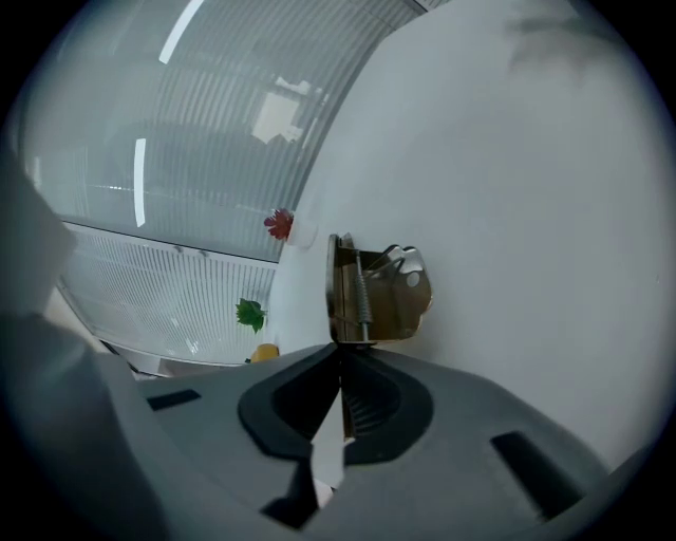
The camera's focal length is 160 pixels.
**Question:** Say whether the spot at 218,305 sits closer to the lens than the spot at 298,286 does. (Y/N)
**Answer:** N

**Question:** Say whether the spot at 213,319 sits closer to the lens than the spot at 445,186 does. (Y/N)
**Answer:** N

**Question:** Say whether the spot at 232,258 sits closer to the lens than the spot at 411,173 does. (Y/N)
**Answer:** N

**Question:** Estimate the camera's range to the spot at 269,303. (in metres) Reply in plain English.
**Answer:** The spot at 269,303 has a depth from the camera of 0.67 meters.

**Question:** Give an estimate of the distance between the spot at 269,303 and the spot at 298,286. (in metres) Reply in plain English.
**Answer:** Measured in 3D, the distance from the spot at 269,303 to the spot at 298,286 is 0.43 meters.

